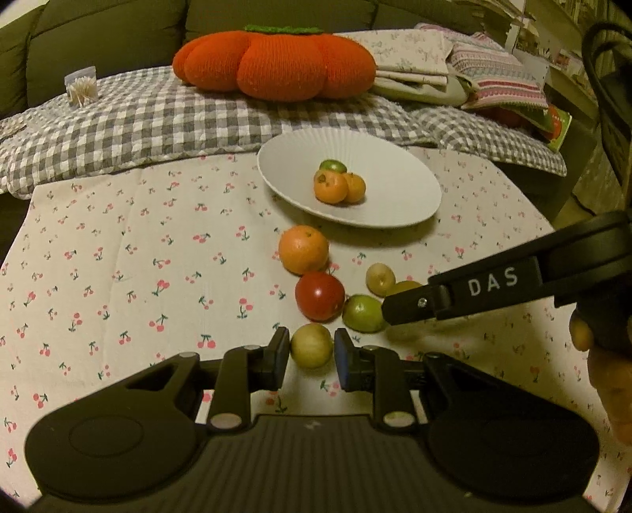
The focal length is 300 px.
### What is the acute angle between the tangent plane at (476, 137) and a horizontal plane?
26°

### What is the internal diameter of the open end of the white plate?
20.1 cm

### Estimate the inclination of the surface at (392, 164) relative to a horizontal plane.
31°

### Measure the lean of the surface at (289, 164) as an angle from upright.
63°

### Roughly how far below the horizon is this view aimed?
46°

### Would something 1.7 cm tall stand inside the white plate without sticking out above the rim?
yep

